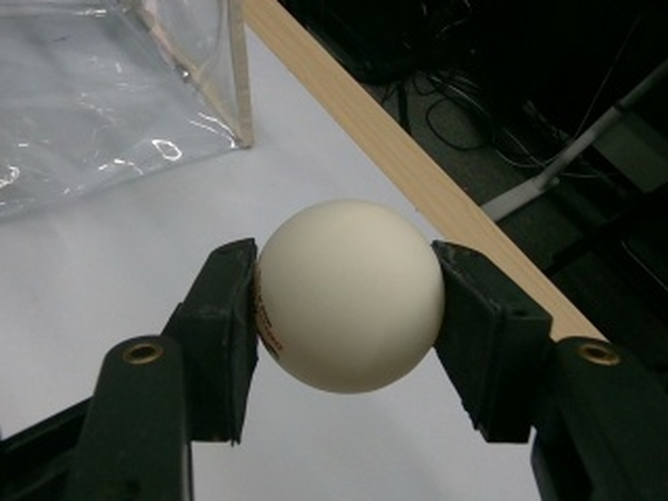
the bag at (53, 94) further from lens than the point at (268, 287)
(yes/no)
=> yes
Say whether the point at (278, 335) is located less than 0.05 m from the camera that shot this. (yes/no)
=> no
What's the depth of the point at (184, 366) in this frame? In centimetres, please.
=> Close to 7.0 cm.
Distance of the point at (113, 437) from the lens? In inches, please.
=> It's roughly 2.0 in from the lens.
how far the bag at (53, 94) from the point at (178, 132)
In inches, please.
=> approx 3.9 in
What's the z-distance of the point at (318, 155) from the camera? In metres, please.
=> It's about 0.406 m away.
